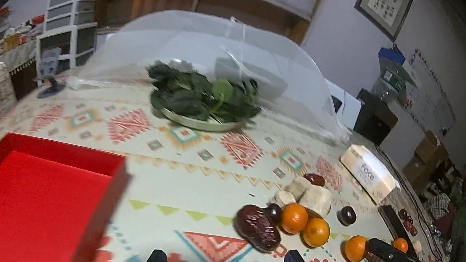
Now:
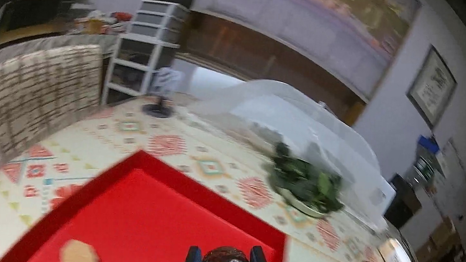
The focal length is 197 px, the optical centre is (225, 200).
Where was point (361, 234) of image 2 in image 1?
[308, 144]
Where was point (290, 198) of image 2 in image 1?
[176, 118]
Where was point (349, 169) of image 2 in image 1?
[276, 74]
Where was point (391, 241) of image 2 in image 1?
[354, 147]
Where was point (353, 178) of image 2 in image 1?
[284, 83]
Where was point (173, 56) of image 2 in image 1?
[94, 34]
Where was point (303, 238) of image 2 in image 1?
[187, 159]
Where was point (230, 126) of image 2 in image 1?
[118, 73]
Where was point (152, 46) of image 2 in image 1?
[69, 34]
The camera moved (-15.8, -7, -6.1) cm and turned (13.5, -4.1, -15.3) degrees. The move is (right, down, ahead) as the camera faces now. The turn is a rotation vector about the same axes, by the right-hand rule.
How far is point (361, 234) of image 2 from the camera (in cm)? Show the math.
Same point in image 1: (308, 144)
Lens distortion: too large to triangulate
Depth: about 45.4 cm
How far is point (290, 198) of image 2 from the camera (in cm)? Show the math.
Same point in image 1: (176, 118)
Lens distortion: too large to triangulate
Depth: about 37.1 cm
